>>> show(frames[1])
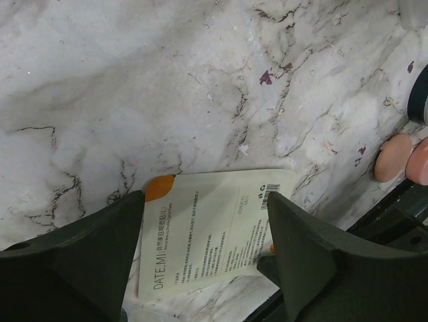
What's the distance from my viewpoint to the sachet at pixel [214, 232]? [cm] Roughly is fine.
Its depth is about 19 cm.
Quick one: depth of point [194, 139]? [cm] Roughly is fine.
It's about 15 cm away.
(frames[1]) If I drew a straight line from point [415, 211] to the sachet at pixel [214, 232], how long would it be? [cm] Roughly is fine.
The distance is about 32 cm.
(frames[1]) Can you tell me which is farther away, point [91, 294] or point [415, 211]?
Looks like point [415, 211].
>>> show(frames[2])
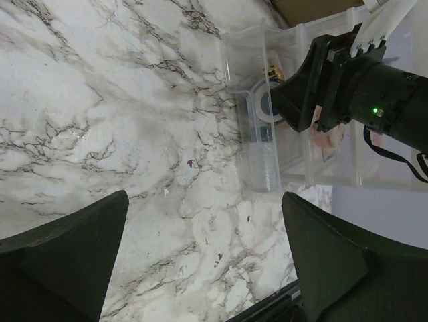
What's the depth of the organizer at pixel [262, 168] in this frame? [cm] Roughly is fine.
36 cm from the camera.
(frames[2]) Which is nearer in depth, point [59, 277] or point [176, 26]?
The closer one is point [59, 277].
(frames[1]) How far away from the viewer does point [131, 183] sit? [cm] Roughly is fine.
15 cm from the camera.
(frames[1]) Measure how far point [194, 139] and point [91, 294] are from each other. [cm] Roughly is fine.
The distance is about 9 cm.
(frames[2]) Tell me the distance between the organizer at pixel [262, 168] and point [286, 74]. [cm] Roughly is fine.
About 16 cm, straight-line.
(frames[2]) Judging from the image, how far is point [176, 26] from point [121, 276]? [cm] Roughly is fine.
~26 cm
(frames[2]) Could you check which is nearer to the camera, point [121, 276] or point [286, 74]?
I'd say point [121, 276].
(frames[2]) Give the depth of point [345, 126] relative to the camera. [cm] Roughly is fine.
Around 42 cm.
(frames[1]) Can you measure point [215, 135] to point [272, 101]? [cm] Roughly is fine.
About 4 cm.
